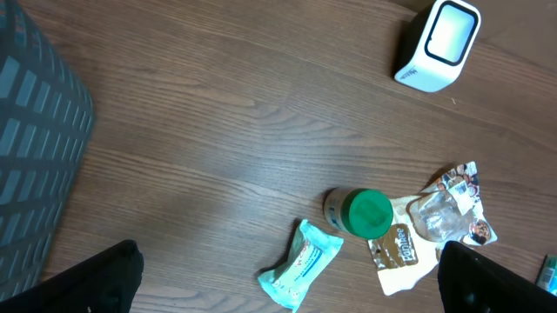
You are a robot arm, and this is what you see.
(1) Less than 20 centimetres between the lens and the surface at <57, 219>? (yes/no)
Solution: no
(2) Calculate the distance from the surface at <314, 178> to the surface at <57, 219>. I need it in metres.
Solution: 0.348 metres
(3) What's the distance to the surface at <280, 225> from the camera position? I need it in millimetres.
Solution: 425 millimetres
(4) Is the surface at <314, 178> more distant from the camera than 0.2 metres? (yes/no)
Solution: yes
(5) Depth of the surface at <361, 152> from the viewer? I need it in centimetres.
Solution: 46.7 centimetres
